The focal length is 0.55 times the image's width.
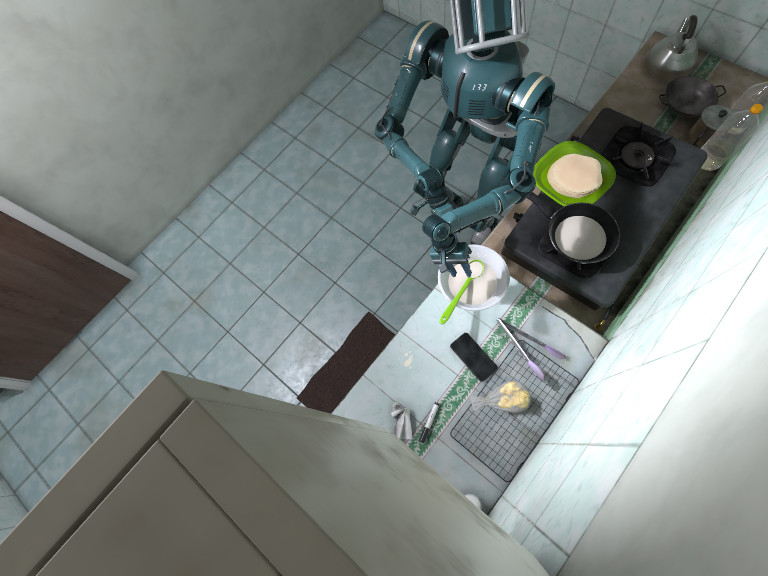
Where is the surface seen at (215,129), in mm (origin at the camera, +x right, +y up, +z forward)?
(-1018, 957, 2623)

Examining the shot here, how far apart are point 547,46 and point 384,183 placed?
1214 millimetres

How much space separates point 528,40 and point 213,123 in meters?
1.926

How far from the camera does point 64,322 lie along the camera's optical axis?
245.6 cm

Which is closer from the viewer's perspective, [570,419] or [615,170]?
[570,419]

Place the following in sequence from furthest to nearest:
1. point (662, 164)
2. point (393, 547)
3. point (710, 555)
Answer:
point (662, 164) → point (710, 555) → point (393, 547)

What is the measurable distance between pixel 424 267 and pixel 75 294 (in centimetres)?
194.4

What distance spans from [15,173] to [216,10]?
1224 millimetres

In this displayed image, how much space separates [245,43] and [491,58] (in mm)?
1683

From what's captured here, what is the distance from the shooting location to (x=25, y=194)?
6.578 feet

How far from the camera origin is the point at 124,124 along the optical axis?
2174 millimetres

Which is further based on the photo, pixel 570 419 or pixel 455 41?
pixel 455 41

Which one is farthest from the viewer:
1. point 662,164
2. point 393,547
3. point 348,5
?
point 348,5

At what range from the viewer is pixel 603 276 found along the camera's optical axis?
5.045 feet

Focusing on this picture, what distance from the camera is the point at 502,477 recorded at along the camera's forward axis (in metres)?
1.336

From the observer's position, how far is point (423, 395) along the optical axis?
4.743 feet

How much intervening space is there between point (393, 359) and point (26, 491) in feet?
7.412

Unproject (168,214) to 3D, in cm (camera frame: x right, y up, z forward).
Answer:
(-135.0, 46.0, 272.2)

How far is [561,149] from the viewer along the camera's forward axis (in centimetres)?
170.8

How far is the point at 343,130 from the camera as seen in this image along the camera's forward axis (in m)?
2.850

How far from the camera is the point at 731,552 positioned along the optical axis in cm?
36.1

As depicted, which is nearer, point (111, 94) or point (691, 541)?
point (691, 541)

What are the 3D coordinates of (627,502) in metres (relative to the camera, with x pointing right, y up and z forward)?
(0.325, -0.286, 0.580)
